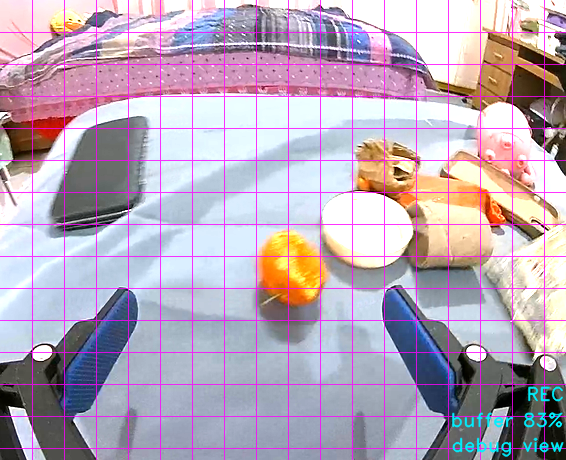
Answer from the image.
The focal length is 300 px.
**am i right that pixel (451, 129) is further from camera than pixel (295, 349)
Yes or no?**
yes

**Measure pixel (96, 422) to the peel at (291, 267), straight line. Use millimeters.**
132 millimetres

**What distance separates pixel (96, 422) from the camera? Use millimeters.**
103 millimetres

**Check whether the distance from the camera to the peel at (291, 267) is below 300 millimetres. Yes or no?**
yes

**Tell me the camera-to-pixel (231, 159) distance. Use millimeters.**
243 millimetres

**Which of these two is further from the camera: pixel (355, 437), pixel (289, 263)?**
pixel (289, 263)

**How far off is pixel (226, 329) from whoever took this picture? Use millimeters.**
152 millimetres

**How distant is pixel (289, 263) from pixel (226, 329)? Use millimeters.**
49 millimetres

